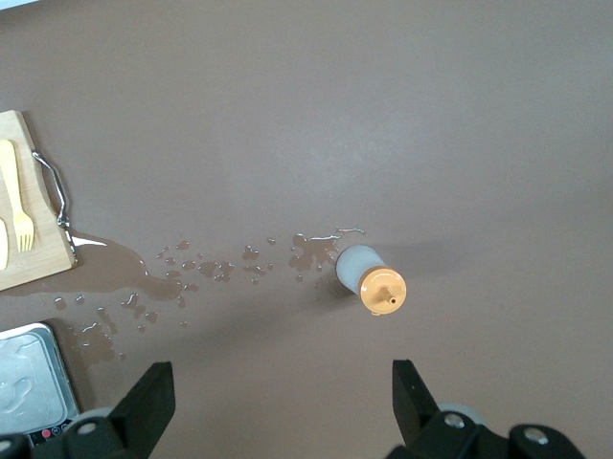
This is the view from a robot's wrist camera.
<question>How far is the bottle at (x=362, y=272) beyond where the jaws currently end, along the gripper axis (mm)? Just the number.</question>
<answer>283</answer>
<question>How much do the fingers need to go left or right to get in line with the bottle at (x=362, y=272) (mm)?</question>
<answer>right by 78</answer>
